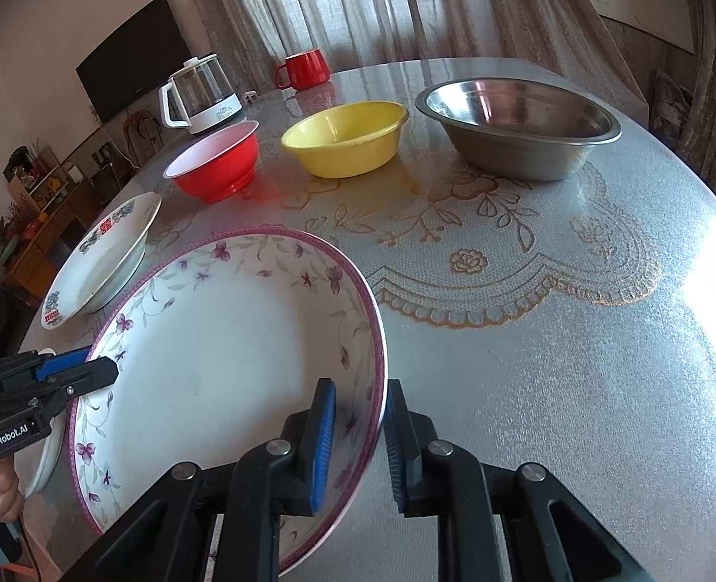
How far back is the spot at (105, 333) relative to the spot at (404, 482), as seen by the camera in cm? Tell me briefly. I'd say 10 centimeters.
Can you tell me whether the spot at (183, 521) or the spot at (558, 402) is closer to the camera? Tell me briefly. the spot at (183, 521)
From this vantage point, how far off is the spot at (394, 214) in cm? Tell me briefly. That's 21 centimeters.
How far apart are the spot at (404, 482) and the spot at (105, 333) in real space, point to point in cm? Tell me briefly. Best guess: 21 centimeters.
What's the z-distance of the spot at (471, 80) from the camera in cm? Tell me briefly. Its depth is about 23 centimeters.
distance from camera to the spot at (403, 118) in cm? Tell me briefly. 22 centimeters from the camera.
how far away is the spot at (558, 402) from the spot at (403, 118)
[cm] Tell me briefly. It's about 23 centimeters.
